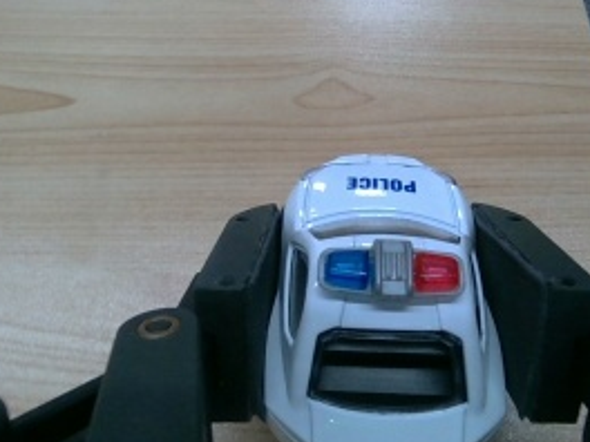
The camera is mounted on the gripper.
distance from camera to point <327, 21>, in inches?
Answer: 6 inches
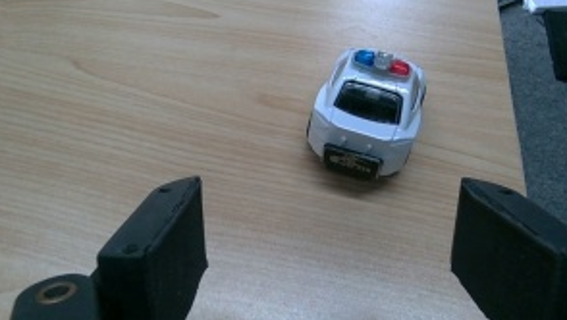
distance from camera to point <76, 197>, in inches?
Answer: 6 inches
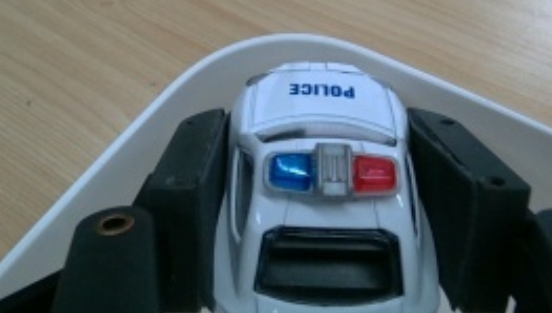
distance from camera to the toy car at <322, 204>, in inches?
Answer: 3 inches
